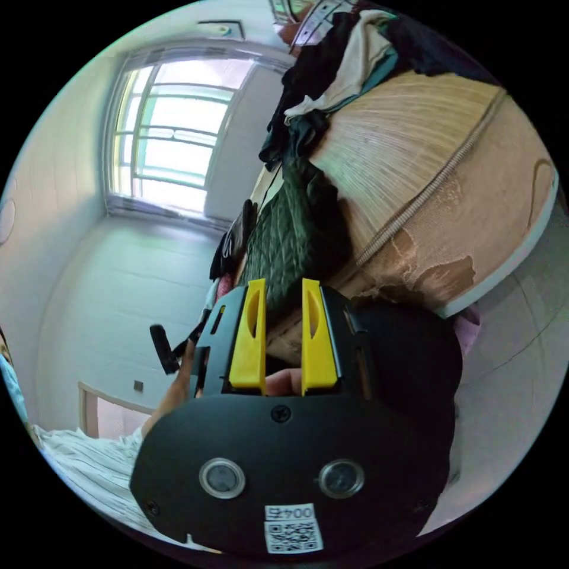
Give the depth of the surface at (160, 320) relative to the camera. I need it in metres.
1.901 m, roughly.

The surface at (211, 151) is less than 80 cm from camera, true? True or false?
false

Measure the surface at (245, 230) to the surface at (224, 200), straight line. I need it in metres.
It comes to 2.123 m.

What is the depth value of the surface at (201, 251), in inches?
109.3 in, roughly.

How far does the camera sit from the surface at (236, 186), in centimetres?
Roughly 239.1 cm.

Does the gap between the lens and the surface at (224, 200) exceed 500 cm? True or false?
false

